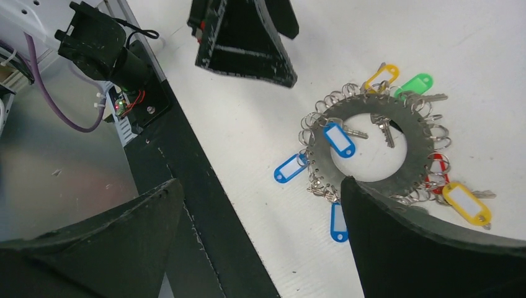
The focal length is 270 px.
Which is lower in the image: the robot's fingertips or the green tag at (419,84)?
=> The robot's fingertips.
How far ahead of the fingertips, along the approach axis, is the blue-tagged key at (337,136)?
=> Around 144mm.
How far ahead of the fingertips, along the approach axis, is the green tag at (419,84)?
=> Around 187mm.
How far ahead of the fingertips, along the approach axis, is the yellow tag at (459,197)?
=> Around 55mm.
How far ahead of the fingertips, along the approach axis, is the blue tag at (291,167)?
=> Around 122mm.
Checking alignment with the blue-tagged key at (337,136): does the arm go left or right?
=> Right.
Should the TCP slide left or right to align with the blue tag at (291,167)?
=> Right.
